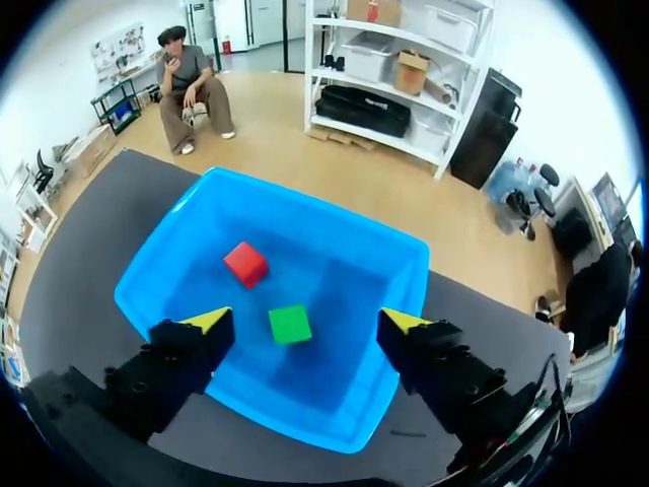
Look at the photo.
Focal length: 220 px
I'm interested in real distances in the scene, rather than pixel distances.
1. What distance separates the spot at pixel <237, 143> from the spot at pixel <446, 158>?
160cm
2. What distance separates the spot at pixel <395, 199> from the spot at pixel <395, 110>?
73cm
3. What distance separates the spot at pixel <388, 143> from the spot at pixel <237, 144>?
117cm
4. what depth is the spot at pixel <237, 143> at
155cm
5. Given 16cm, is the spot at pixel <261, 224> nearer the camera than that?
nope
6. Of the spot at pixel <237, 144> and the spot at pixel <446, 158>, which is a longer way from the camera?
the spot at pixel <237, 144>
